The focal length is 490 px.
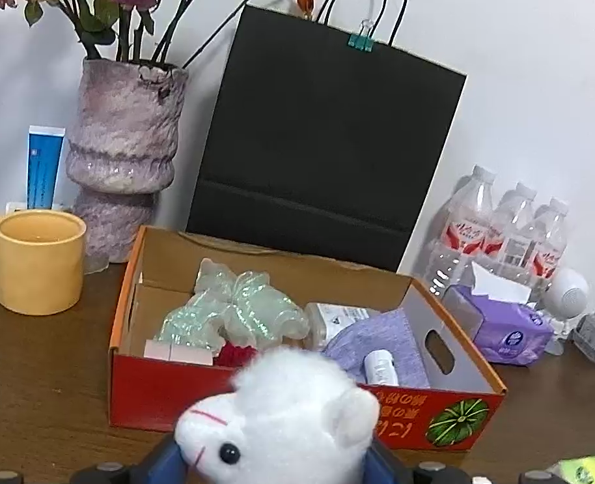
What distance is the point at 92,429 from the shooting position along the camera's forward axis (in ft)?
1.035

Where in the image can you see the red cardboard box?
(153, 402)

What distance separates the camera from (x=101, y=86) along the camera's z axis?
0.481m

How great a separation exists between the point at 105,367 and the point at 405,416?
0.259m

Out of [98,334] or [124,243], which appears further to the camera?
[124,243]

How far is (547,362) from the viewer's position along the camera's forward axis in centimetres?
67.1

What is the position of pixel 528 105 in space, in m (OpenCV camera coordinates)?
(0.342, -0.215, 0.650)

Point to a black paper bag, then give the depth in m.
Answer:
(324, 136), 0.528 m

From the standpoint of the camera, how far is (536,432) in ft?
1.564

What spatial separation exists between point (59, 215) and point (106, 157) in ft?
0.272

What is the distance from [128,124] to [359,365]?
1.149 ft

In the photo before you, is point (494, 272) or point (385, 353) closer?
point (385, 353)

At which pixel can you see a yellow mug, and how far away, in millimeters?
(38, 263), 406 millimeters

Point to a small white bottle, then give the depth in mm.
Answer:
(379, 367), 445 mm

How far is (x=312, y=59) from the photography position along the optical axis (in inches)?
19.72

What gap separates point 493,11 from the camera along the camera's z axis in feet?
1.957

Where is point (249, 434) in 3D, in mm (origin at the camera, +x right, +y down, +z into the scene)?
(-13, 51, 123)

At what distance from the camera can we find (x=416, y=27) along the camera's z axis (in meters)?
0.603

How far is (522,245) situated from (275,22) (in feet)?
1.520

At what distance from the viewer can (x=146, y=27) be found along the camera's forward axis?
1.474ft

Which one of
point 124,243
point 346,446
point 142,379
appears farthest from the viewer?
point 124,243
